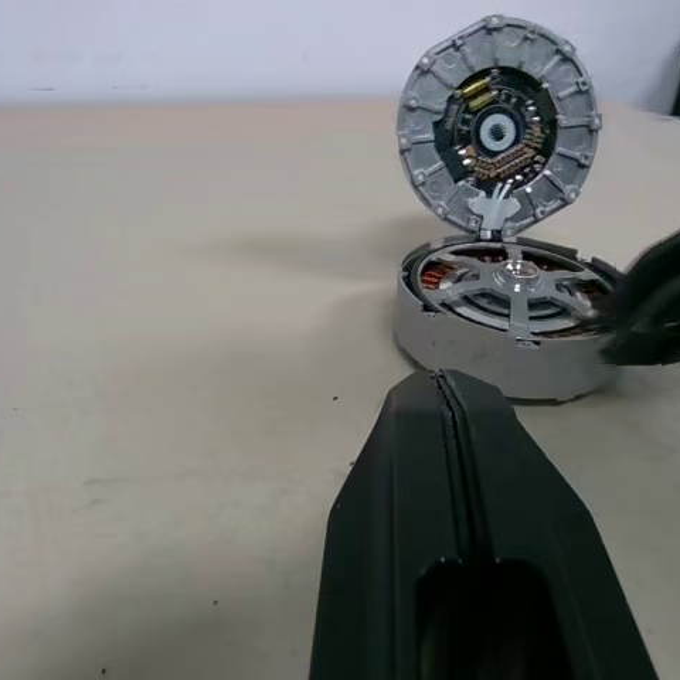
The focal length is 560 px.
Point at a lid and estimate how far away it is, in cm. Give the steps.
Position in the image: (497, 123)
Endpoints: (409, 176), (588, 77)
Apparent span = sqrt((588 - 409)^2 + (176 - 77)^2) = 205 px
Real span ≈ 8.4 cm
Depth = focal length * real span / apparent span = 560 * 8.4 / 205 = 22.9 cm
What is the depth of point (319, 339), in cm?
23.7
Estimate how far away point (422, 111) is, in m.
0.238
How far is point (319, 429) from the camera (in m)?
0.187
